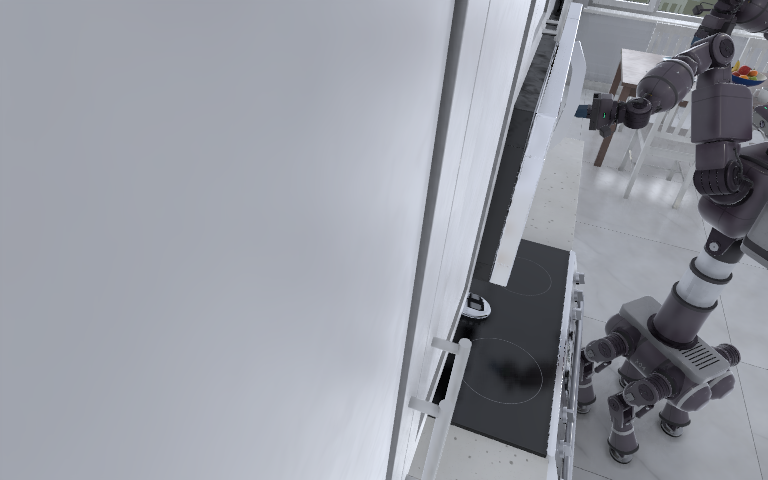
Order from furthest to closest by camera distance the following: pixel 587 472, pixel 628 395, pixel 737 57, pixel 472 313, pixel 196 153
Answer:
1. pixel 737 57
2. pixel 587 472
3. pixel 628 395
4. pixel 472 313
5. pixel 196 153

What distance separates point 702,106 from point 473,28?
1580 millimetres

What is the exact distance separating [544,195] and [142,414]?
7.607ft

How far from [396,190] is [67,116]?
18.4 cm

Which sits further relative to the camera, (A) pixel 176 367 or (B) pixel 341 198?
(B) pixel 341 198

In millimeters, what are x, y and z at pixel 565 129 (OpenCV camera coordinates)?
(527, -321, 1471)

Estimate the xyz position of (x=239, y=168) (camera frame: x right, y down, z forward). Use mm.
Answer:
(-30, -15, 104)

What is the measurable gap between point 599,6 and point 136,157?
6.263m

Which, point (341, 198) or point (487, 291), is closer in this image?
point (341, 198)

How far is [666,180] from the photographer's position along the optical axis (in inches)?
168.59

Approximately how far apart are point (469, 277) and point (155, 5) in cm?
97.8

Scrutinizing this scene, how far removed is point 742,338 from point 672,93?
219.4 cm

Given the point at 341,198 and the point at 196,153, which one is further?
the point at 341,198

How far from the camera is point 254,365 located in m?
0.138

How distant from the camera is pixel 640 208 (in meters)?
3.919

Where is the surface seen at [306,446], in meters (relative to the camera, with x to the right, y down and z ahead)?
(-0.032, 0.086, 0.211)

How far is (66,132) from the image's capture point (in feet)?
0.208

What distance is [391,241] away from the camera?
260mm

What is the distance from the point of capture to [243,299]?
0.397 feet

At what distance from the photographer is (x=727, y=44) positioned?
4.888 feet

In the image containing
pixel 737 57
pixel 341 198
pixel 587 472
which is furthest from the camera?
pixel 737 57

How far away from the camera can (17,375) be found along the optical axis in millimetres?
66

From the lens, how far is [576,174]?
95.91 inches
